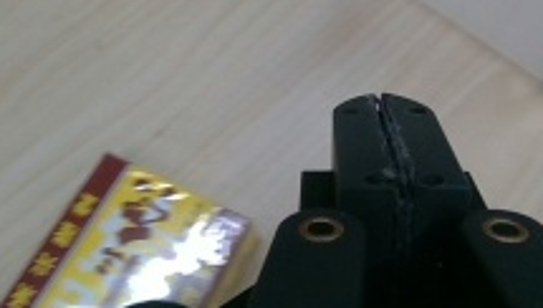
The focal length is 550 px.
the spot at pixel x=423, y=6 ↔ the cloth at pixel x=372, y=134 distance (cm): not found
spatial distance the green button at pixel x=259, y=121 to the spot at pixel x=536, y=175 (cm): not in the image
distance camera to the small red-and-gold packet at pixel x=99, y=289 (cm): 19.2
